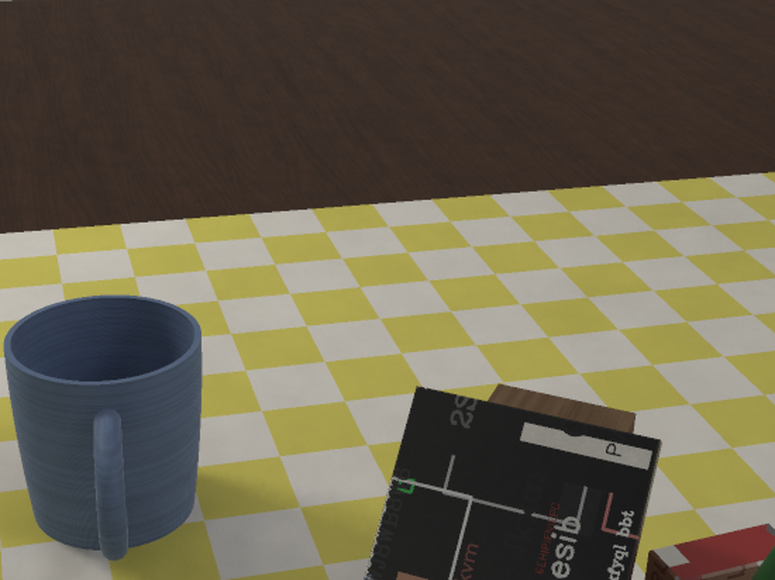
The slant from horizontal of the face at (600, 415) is 0°.
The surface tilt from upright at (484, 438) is 41°.
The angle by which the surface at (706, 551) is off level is 0°.
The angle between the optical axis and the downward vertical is 65°.
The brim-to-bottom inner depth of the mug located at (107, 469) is 7.3 cm.
